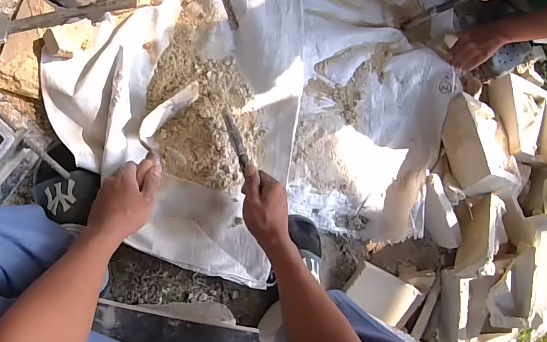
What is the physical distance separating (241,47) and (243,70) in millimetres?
44

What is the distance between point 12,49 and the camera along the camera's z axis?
0.526 metres

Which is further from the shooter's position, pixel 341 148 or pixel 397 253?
pixel 397 253

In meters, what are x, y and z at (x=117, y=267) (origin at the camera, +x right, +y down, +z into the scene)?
(-0.256, 0.163, 0.600)

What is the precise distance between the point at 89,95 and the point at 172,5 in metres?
0.234

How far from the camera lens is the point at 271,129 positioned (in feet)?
2.336

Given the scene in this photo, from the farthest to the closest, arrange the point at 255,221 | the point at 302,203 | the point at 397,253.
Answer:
1. the point at 397,253
2. the point at 302,203
3. the point at 255,221

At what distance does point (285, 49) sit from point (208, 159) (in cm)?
25.0

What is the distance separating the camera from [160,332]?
515mm

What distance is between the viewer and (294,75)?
71.0 centimetres

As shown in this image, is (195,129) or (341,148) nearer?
(195,129)

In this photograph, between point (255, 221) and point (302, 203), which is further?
point (302, 203)

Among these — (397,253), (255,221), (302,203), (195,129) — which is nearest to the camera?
(255,221)

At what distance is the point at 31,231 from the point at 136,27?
1.250ft

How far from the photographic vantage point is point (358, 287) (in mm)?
758

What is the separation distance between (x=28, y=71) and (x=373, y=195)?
2.254 ft

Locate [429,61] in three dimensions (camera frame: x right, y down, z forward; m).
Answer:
(0.384, -0.247, 0.844)

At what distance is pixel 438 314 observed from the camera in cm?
85.0

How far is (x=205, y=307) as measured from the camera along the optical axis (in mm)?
615

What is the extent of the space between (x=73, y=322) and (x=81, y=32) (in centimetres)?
46.9

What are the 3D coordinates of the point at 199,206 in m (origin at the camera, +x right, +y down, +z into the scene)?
(-0.124, 0.060, 0.648)

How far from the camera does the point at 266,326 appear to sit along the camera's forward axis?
654mm

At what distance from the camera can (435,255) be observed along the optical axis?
0.874 m
